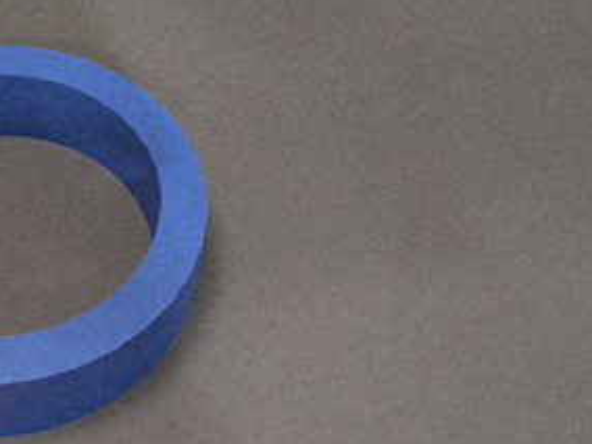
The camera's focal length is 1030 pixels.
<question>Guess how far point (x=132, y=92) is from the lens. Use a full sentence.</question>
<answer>Point (x=132, y=92) lies at roughly 0.261 m from the camera.</answer>
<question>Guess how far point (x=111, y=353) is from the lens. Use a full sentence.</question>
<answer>Point (x=111, y=353) lies at roughly 0.217 m from the camera.</answer>
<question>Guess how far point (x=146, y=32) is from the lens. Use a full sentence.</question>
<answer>Point (x=146, y=32) lies at roughly 0.309 m from the camera.</answer>
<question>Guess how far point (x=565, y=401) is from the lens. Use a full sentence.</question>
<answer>Point (x=565, y=401) lies at roughly 0.259 m from the camera.</answer>
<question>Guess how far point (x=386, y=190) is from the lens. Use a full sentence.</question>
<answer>Point (x=386, y=190) lies at roughly 0.289 m from the camera.</answer>
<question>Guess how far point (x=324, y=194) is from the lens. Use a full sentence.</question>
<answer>Point (x=324, y=194) lies at roughly 0.284 m from the camera.</answer>
